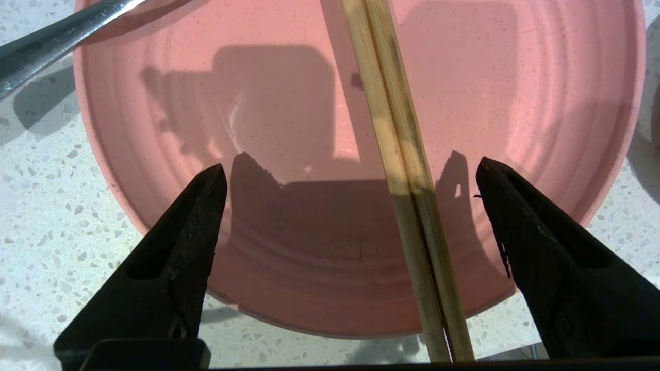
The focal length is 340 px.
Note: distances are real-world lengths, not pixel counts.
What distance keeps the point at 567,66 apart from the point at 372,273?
0.11 meters

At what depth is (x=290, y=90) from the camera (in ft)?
0.47

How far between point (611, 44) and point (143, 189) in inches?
7.20

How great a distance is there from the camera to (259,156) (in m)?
0.14

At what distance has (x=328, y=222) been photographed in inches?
5.59

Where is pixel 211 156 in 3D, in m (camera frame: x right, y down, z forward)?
(-0.049, -0.015, 0.141)

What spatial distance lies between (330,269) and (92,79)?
115 millimetres

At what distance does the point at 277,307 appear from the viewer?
0.12 metres

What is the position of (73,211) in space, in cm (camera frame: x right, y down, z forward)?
(-11.5, 0.9, 15.1)

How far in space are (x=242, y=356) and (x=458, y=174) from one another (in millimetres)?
127

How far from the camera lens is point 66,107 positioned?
14.9cm

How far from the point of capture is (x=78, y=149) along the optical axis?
5.92 inches

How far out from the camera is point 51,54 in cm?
12.5

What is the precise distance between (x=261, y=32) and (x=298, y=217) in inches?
3.14

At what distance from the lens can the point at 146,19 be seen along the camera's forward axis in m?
0.14

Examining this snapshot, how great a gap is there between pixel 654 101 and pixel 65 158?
0.26 meters

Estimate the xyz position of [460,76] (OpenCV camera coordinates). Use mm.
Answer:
(57, -49, 142)

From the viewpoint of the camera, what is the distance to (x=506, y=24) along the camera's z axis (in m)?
0.14
